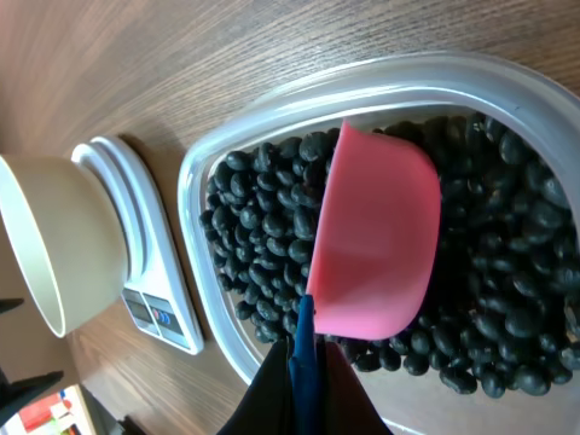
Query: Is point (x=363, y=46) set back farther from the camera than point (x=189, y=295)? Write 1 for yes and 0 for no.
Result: 0
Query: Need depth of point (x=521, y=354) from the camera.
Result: The distance from the camera to point (x=521, y=354) is 11.4 cm.
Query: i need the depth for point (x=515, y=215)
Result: Point (x=515, y=215) appears at a camera distance of 11.5 cm.
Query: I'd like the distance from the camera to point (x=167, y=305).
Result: Point (x=167, y=305) sits 37.1 cm from the camera.
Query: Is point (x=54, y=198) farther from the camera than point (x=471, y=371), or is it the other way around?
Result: Of point (x=54, y=198) and point (x=471, y=371), the one with the larger depth is point (x=54, y=198).
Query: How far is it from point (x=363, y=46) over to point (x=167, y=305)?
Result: The 3D distance between point (x=363, y=46) and point (x=167, y=305) comes to 29.3 cm.
